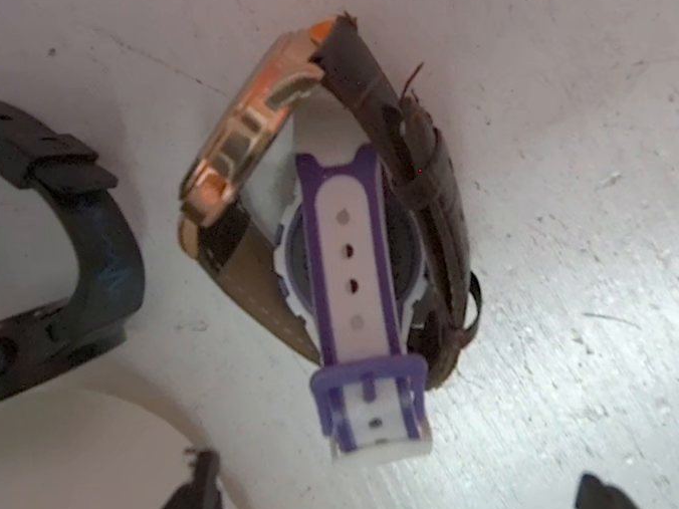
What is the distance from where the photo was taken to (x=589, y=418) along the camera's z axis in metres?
0.16

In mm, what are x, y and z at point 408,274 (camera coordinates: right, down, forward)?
(15, 3, 138)

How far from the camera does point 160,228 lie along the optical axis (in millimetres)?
161

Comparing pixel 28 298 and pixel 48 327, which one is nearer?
pixel 48 327

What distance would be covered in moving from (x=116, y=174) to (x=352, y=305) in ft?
0.23

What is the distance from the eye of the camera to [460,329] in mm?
140

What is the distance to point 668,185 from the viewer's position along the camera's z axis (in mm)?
139

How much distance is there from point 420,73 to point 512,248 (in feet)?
0.14

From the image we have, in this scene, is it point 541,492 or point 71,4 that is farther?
point 541,492

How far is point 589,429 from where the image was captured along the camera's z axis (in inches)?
6.42

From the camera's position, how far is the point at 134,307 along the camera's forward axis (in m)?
0.15

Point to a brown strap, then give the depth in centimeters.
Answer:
[261,113], 11.6 centimeters

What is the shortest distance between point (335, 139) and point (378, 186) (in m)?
0.01

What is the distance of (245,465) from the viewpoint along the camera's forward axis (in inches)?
7.13

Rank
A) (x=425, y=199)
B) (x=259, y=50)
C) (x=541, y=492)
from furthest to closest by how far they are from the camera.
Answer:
(x=541, y=492) > (x=259, y=50) > (x=425, y=199)

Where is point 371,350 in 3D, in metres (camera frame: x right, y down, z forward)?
(0.006, 0.014, 0.115)

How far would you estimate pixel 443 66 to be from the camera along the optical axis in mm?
137

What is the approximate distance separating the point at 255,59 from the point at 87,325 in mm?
60
